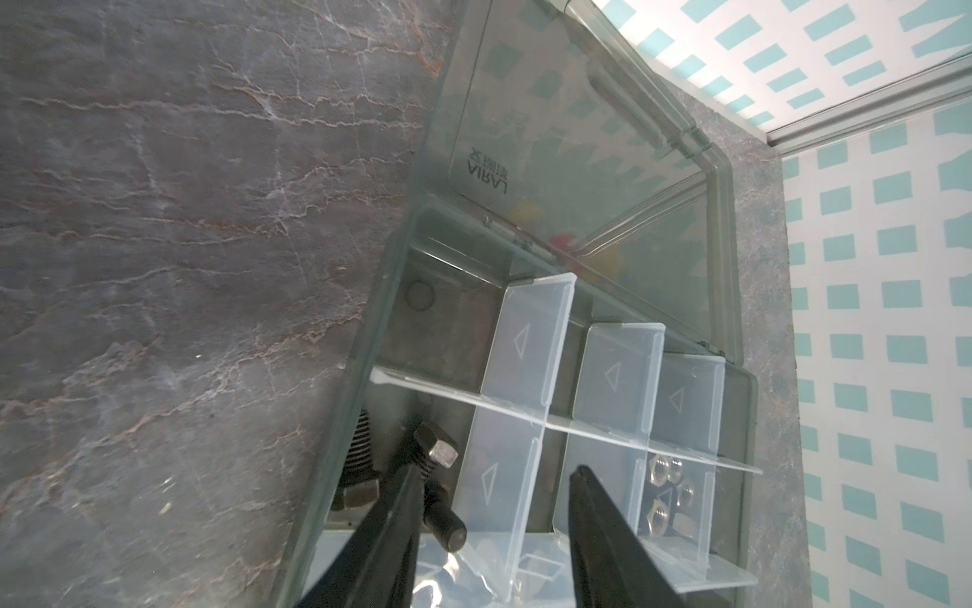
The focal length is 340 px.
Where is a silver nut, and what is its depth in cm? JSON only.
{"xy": [433, 440], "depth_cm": 15.1}
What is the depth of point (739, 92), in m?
0.408
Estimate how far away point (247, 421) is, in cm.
13.5
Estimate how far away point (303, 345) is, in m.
0.147
